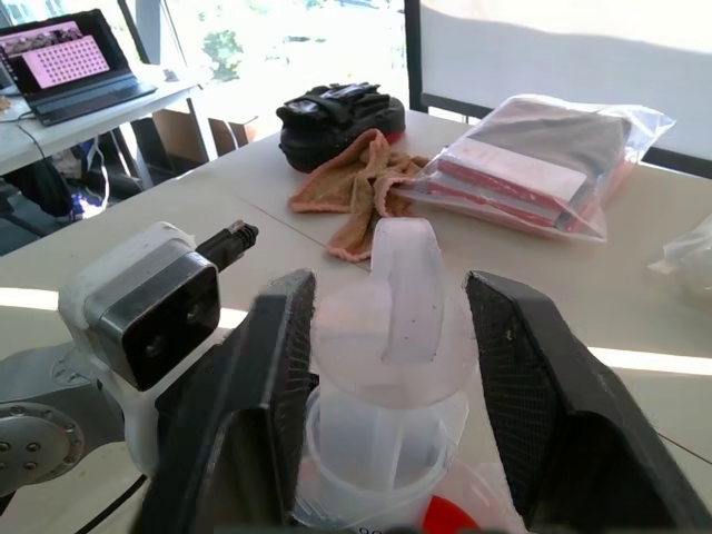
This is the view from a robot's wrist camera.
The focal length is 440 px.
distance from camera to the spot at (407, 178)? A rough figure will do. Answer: approximately 55 cm
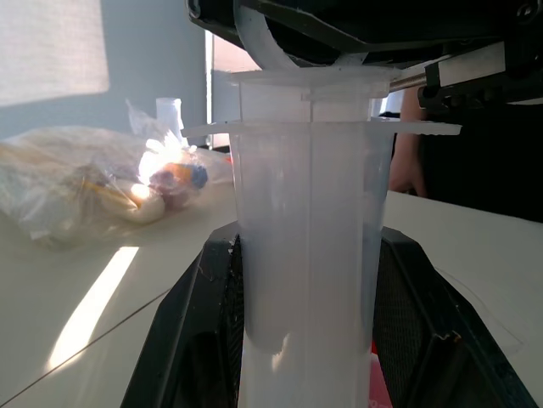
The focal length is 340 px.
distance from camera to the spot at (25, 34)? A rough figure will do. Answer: approximately 68 cm
